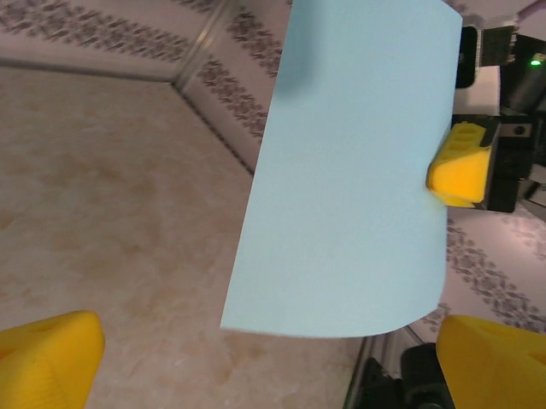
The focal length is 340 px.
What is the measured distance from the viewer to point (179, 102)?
2.560ft

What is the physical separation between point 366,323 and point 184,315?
0.280 metres

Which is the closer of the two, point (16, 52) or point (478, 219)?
point (16, 52)

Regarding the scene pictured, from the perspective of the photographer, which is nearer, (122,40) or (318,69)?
(318,69)

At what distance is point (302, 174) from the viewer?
159 millimetres

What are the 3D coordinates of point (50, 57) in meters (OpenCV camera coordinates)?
(-0.379, -0.251, 0.563)

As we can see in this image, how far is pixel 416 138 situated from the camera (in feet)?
0.594

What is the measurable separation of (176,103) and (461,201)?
689 mm

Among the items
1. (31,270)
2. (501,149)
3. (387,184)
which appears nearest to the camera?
(387,184)

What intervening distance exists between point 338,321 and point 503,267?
25.93 inches

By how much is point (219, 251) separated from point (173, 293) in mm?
123

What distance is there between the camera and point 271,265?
0.179 metres

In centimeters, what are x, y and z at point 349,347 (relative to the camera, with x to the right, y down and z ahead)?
(13.4, 25.4, 59.1)

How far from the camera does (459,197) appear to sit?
0.656 feet

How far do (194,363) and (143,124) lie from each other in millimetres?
442

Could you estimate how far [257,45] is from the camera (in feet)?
2.545

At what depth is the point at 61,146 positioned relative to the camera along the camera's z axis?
0.461m

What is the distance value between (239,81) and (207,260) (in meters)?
0.492

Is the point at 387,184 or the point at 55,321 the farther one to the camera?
the point at 387,184

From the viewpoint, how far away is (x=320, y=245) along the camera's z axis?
0.174m

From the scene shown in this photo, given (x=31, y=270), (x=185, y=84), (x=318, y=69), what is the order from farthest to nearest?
1. (x=185, y=84)
2. (x=31, y=270)
3. (x=318, y=69)

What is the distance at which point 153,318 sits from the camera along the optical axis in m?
0.384

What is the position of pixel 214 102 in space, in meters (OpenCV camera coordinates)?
(-0.150, -0.258, 0.855)
